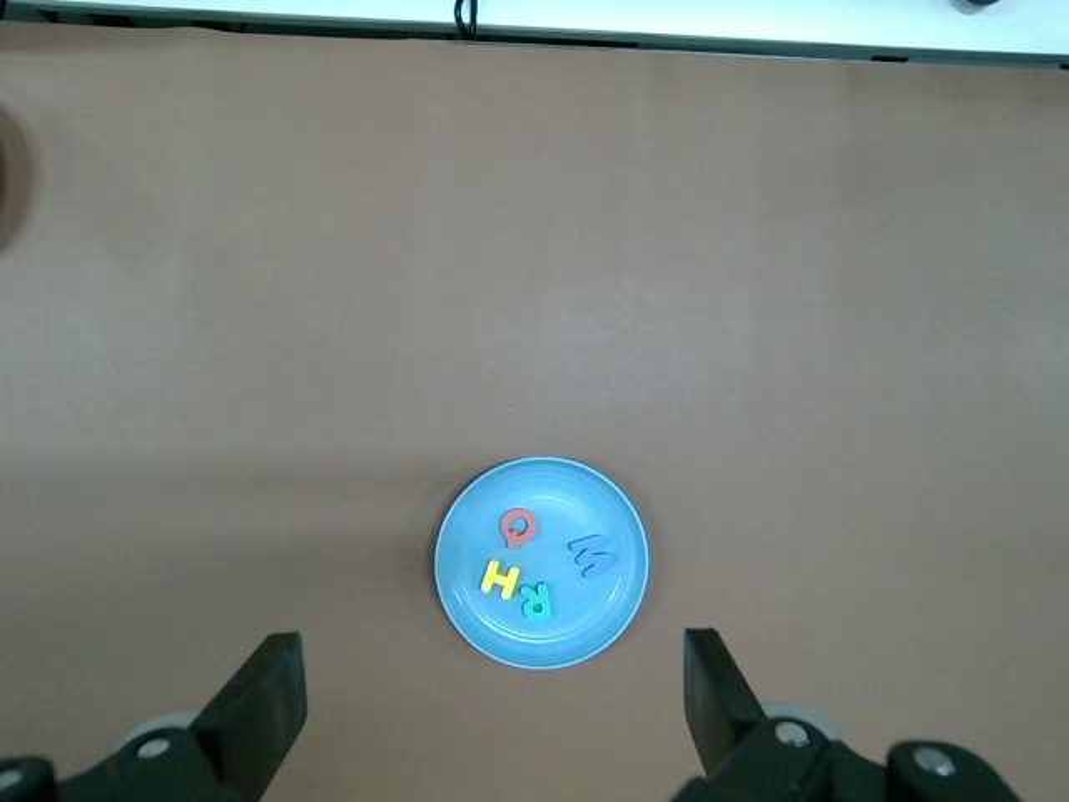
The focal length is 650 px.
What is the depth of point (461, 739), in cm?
61.5
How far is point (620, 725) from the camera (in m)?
0.620
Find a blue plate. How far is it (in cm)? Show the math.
Pixel: (540, 555)
Edge pixels: (435, 563), (647, 563)
Size in the image = 647 - 435 = 212 px
Physical size ~ 19.6 cm
Distance from the camera = focal length * physical size / size in the image = 650 * 19.6 / 212 = 60.1 cm
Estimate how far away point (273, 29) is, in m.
0.605
